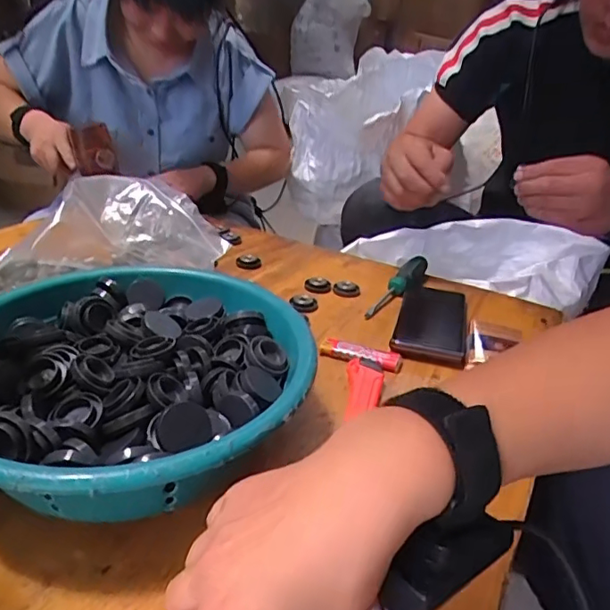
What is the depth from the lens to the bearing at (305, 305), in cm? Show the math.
Edges: (289, 301), (317, 301)
Physical span parallel to the image plane ≈ 3.4 cm
Span in pixels = 317 − 289 = 28 px
Focal length ≈ 550 px
Depth = focal length × physical span ÷ span in pixels = 550 × 3.4 ÷ 28 = 66.8 cm
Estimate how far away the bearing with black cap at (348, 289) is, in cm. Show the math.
Edges: (332, 287), (360, 290)
Physical span parallel to the image plane ≈ 3.5 cm
Span in pixels = √((360 − 332)² + (290 − 287)²) = 28 px
Depth = focal length × physical span ÷ span in pixels = 550 × 3.5 ÷ 28 = 68.8 cm
